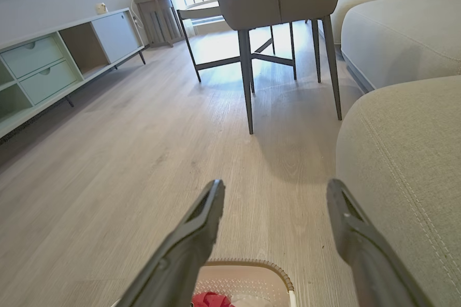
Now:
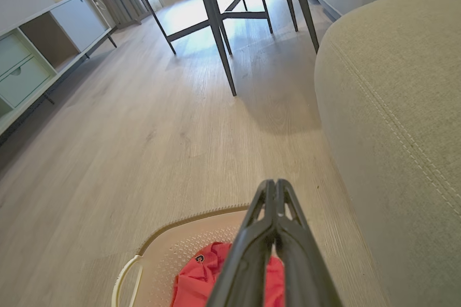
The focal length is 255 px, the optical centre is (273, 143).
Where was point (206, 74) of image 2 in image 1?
[227, 107]
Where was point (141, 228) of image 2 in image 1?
[133, 257]
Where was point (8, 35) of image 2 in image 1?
[46, 37]
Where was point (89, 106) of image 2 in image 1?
[106, 116]
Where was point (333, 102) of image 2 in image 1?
[357, 174]
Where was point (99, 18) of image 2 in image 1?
[135, 35]
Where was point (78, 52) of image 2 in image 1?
[108, 63]
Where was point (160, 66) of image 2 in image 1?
[184, 90]
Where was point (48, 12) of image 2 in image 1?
[89, 22]
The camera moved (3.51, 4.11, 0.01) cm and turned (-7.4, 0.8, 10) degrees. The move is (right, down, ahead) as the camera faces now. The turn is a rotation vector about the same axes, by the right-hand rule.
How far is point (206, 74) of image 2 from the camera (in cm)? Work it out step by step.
In image 1: (227, 107)
Lens distortion: small
Corrected for the turn = (227, 107) rotated by (7.4, -0.8, -10) degrees = (213, 82)
Shift in y = 82 - 74 = 8 px, too small to triangulate
Estimated depth ≈ 135.0 cm
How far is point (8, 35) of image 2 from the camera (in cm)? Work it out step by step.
In image 1: (46, 37)
Lens distortion: too large to triangulate
Estimated depth ≈ 142.8 cm
